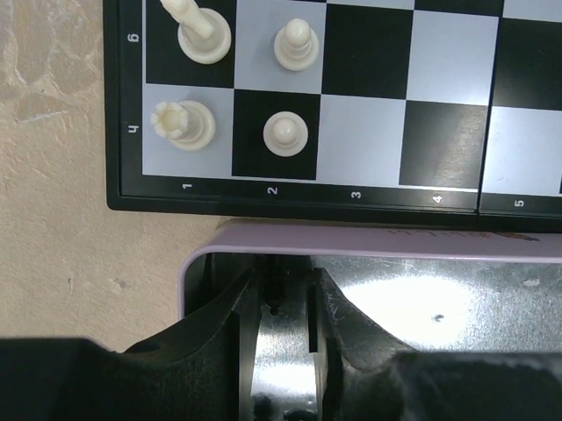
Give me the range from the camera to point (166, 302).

about 17 cm

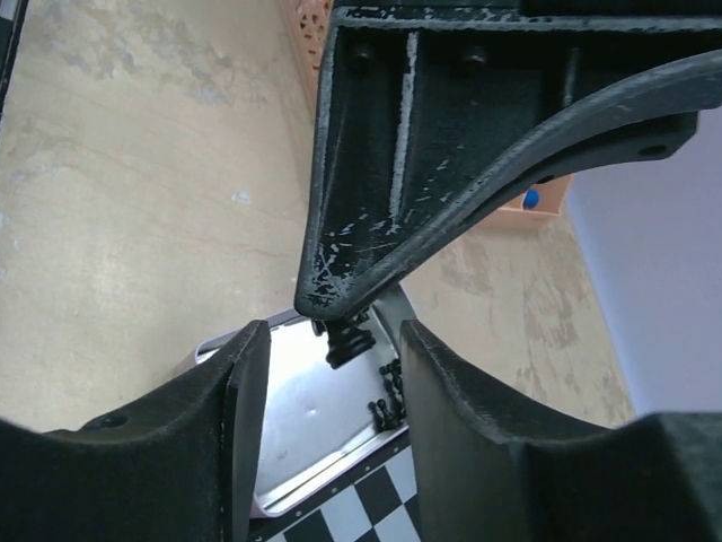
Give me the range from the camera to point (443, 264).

about 54 cm

